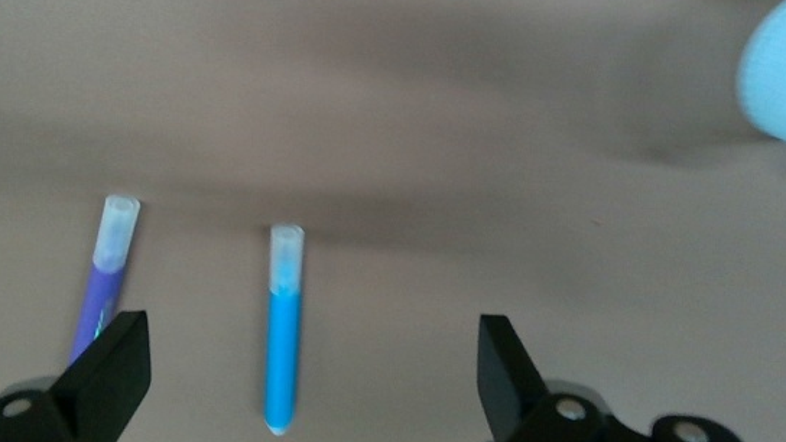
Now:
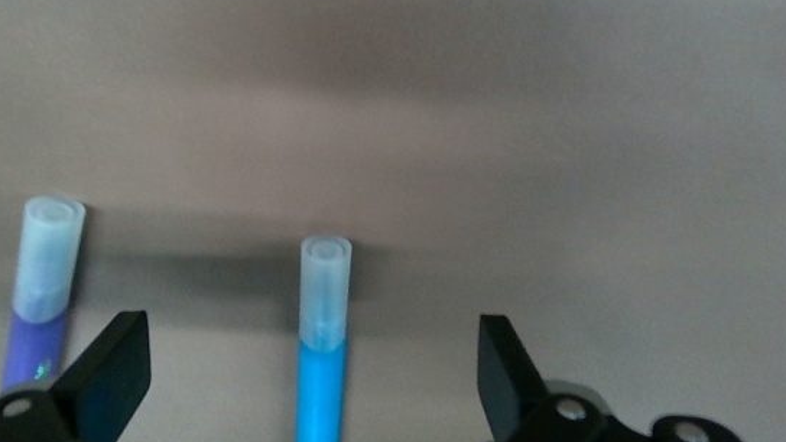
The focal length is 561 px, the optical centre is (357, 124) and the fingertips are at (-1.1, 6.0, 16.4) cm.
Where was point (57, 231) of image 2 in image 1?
[123, 217]
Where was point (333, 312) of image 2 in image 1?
[291, 272]
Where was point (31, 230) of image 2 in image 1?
[107, 214]
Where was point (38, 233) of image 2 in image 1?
[111, 216]
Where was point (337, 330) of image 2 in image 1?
[294, 284]
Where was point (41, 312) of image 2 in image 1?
[109, 265]
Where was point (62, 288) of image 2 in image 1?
[123, 253]
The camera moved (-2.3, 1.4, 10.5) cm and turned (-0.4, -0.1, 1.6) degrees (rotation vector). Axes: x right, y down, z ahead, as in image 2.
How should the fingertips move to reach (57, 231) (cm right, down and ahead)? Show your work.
Same point in image 1: (123, 217)
Lens distortion: small
Corrected for the turn = (123, 217) rotated by (0.4, 0.1, -1.6) degrees = (127, 219)
Shift in x = 127 - 57 = 70 px
Pixels from centre = 127 - 357 = -230 px
Depth = (focal length × move right - pixels from centre × move ahead) / shift = (561 × (-2.3) - (-230) × 10.5) / 70 = (-1290.3 - (-2415)) / 70 = 1124.7 / 70 = 16.1 cm
Right of the camera = (x - centre x) × depth / focal length = (57 - 357) × 16.1 / 561 = -8.6 cm
Down from the camera = (y - centre y) × depth / focal length = (231 - 124) × 16.1 / 561 = 3.1 cm
Offset = (right, down, depth) - fingertips = (-8.6, 3.1, 16.1) - (-1.1, 6.0, 16.4) = (-7.5, -2.9, -0.3) cm
Would the fingertips close on that exact spot? no
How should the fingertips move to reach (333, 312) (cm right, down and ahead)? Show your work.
Same point in image 1: (291, 272)
Lens distortion: small
Corrected for the turn = (291, 272) rotated by (0.4, 0.1, -1.6) degrees = (296, 270)
Shift in y = 270 - 312 = -42 px
Pixels from centre = 270 - 124 = 146 px
Depth = (focal length × move down - pixels from centre × move ahead) / shift = (561 × 1.4 - 146 × 10.5) / (-42) = (785.4 - 1533) / (-42) = -747.6 / (-42) = 17.8 cm
Right of the camera = (x - centre x) × depth / focal length = (333 - 357) × 17.8 / 561 = -0.8 cm
Down from the camera = (y - centre y) × depth / focal length = (312 - 124) × 17.8 / 561 = 6.0 cm
Offset = (right, down, depth) - fingertips = (-0.8, 6.0, 17.8) - (-1.1, 6.0, 16.4) = (0.3, 0.0, 1.4) cm
Would the fingertips close on that exact spot? maybe
